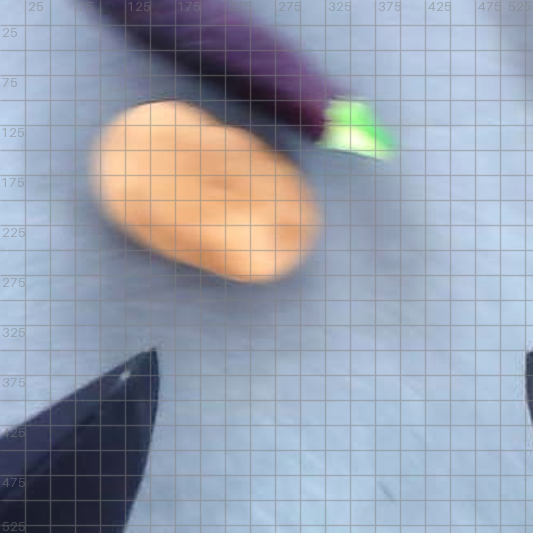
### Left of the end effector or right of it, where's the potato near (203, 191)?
left

